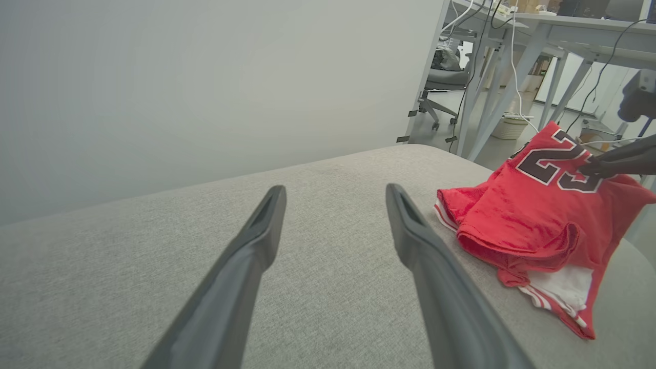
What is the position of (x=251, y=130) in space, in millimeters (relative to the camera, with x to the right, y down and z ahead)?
(-166, -99, 544)

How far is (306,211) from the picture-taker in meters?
0.298

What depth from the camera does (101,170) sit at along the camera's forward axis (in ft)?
1.428

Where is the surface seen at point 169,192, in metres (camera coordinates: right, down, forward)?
(-0.192, 0.020, 0.300)

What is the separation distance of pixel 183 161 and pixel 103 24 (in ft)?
0.825

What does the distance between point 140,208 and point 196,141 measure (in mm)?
261

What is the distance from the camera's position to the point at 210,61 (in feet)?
1.448

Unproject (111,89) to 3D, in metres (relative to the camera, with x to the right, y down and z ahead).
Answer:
(-0.345, -0.138, 0.385)

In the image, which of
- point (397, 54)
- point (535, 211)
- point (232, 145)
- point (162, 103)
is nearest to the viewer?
point (535, 211)

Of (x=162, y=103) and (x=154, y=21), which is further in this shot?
(x=162, y=103)

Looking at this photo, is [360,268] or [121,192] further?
[121,192]

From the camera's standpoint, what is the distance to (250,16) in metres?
0.437

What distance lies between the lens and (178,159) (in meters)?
0.496

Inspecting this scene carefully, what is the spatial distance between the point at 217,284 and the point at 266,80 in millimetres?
505

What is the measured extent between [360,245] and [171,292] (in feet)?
0.563

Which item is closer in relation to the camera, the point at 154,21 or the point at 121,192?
the point at 154,21

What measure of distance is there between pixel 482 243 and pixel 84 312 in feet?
1.120

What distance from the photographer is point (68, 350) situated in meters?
0.143

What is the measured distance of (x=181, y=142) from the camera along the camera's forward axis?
48.4cm

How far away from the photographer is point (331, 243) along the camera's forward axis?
0.843 ft

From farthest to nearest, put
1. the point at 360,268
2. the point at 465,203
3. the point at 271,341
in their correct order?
the point at 465,203
the point at 360,268
the point at 271,341

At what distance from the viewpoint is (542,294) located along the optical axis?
0.231m

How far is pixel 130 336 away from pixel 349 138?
2.003 ft
